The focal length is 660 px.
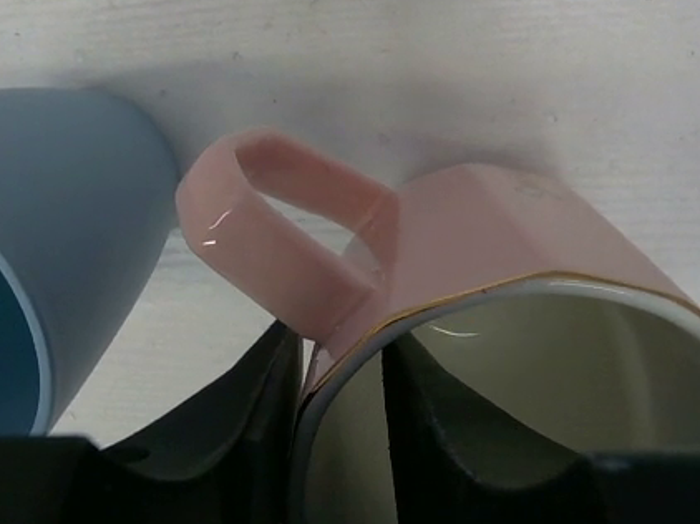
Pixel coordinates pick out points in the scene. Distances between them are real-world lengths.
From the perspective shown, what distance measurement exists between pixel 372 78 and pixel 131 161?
7.2 centimetres

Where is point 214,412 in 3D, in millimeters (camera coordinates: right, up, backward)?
(-17, -19, -84)

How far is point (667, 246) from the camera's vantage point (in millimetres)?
205

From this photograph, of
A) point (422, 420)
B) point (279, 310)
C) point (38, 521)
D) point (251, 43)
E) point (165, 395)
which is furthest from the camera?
point (165, 395)

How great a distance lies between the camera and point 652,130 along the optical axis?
0.622ft

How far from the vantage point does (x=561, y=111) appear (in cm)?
18.9

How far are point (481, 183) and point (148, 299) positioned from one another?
127mm

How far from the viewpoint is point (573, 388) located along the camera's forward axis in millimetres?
176

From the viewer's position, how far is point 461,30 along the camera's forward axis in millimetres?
181

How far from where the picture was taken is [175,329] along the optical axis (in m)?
0.235

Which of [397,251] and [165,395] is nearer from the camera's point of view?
[397,251]

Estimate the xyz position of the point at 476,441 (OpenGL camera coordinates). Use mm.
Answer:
(14, -19, -71)

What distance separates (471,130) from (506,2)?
37 millimetres

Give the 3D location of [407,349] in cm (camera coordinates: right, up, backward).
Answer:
(1.0, -1.4, -11.0)

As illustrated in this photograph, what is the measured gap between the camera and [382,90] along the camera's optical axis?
0.191 meters

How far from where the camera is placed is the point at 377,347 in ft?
0.323

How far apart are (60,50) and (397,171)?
110mm

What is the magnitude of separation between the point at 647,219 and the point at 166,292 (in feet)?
0.526

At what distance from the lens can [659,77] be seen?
183mm

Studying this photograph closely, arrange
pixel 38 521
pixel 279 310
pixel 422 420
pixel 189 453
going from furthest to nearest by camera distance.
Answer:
pixel 279 310 > pixel 422 420 > pixel 189 453 > pixel 38 521

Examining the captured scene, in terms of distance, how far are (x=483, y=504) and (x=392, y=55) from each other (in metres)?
0.156

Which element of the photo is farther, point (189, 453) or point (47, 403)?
point (47, 403)
